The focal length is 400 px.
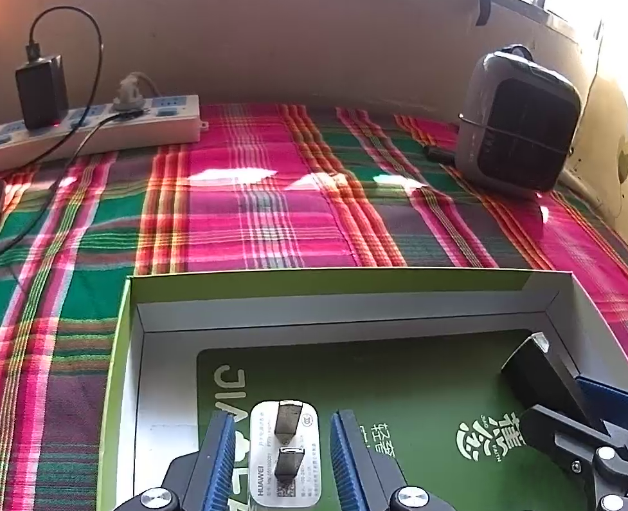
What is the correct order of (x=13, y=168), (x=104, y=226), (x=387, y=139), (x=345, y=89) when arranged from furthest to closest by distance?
(x=345, y=89), (x=387, y=139), (x=13, y=168), (x=104, y=226)

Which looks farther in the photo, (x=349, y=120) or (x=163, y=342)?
(x=349, y=120)

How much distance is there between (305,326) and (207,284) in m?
0.050

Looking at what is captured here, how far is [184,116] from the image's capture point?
12.76 inches

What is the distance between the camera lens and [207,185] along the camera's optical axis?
27.8 centimetres

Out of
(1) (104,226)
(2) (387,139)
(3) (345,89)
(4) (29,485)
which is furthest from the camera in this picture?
(3) (345,89)

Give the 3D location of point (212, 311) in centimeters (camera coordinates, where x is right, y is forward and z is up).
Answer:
(-4.4, 16.7, -2.4)

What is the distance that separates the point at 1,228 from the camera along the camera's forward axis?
0.713 ft

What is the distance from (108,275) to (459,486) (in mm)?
200

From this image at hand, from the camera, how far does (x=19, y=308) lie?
6.56 inches

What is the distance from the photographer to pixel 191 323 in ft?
0.554

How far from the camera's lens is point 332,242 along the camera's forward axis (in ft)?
0.804

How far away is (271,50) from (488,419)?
0.447m

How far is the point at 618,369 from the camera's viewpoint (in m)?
0.161

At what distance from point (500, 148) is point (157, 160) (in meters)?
0.297

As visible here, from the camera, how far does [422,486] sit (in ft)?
0.430

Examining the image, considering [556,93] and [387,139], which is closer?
[556,93]

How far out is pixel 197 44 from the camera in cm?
41.8

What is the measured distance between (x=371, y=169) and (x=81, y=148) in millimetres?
255

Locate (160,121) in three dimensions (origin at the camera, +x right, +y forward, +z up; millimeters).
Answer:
(-130, 315, 121)

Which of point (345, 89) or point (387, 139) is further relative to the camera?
point (345, 89)

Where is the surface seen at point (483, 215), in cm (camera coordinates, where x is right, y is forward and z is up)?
(14.3, 31.4, 3.8)

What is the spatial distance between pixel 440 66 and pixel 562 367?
0.445 metres
